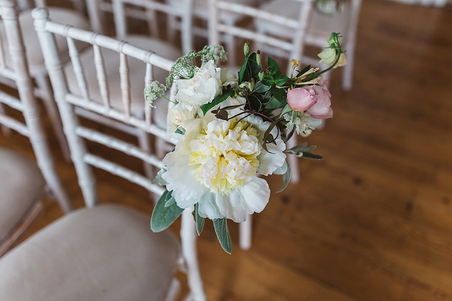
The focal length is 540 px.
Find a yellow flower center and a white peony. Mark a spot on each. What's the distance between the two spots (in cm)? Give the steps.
Yellow flower center: at (225, 155), depth ≈ 68.4 cm
White peony: at (222, 166), depth ≈ 68.7 cm
Offset in the image plane ≈ 1.5 cm
Depth offset = 68.7 − 68.4 = 0.3 cm
Distance = √(offset in the image plane² + depth offset²) = √(1.5² + 0.3²) = 1.5 cm
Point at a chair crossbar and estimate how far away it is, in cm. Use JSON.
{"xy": [108, 44], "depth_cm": 85.3}
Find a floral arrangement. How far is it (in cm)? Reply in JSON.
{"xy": [235, 134], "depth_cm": 68.3}
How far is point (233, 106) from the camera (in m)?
0.704
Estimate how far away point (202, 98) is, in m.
0.702
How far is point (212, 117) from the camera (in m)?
0.713
